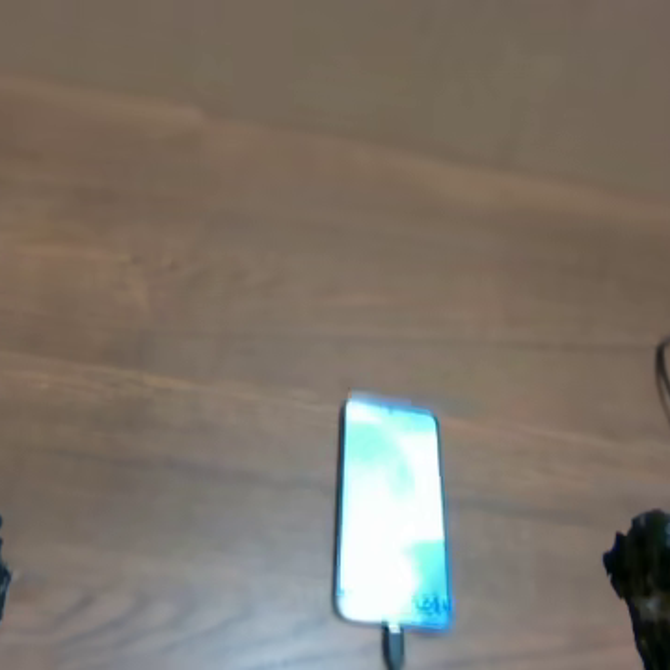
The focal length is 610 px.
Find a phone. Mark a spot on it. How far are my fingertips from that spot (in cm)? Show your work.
Where the fingertips would meet: pixel (288, 549), depth ≈ 9.5 cm
Phone: pixel (393, 592), depth ≈ 38.3 cm
Forward = object depth − fingertip depth = 38.3 − 9.5 = 28.8 cm
Right of the fingertips ≈ 6.4 cm
Down from the fingertips ≈ 13.0 cm
Total distance = √(forward² + right² + down²) = √(28.8² + 6.4² + 13.0²) = 32.2 cm
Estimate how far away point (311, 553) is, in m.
0.394
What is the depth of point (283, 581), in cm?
37.9
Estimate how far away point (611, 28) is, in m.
0.620
